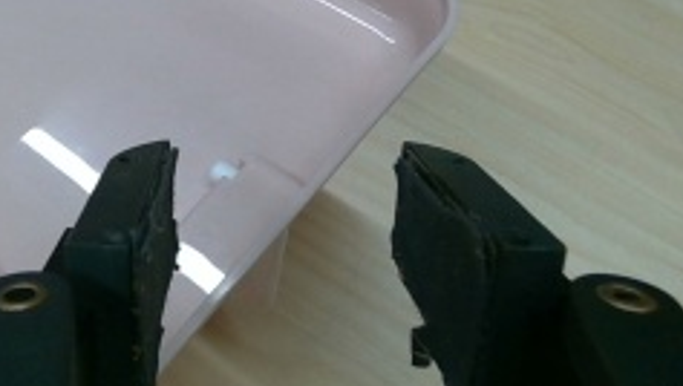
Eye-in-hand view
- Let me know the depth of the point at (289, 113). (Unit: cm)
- Roughly 16.5 cm
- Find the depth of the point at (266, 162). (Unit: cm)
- Roughly 14.9 cm
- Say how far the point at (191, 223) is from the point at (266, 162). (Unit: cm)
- Roughly 2.3 cm
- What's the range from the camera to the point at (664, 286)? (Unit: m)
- Roughly 0.249 m
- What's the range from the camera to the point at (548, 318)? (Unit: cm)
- Roughly 8.0 cm
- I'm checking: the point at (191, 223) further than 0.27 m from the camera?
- Nope
